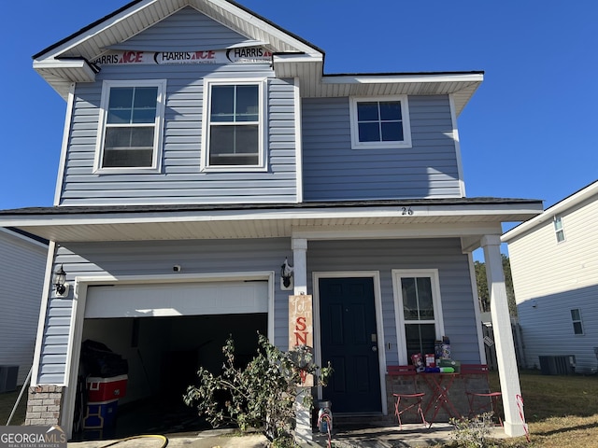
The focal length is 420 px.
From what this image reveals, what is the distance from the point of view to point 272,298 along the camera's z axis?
6.27 m

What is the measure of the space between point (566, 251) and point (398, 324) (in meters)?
10.2

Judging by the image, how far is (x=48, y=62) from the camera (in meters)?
6.65

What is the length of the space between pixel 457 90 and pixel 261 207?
4367 mm

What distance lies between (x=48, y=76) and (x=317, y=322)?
19.7ft

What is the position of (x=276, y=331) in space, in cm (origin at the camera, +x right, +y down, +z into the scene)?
(-34, 158, 612)

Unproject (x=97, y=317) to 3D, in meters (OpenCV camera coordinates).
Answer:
(-3.12, 1.45, 6.46)

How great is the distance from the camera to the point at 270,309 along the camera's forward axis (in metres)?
6.21

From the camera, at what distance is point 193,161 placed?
21.6 ft

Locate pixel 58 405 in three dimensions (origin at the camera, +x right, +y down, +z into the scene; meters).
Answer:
(-3.32, 2.51, 5.76)

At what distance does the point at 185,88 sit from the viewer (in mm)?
6887

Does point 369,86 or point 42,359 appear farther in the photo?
point 369,86

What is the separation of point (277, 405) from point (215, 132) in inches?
167

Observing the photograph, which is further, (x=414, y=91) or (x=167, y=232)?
(x=414, y=91)

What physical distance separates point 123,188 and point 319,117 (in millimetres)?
3541

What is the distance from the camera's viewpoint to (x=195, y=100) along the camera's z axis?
6844 millimetres

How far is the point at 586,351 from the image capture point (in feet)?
43.4

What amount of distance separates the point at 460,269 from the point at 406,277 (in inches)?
35.6

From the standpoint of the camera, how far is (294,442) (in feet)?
16.1

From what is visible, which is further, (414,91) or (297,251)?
(414,91)

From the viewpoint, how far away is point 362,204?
18.5ft
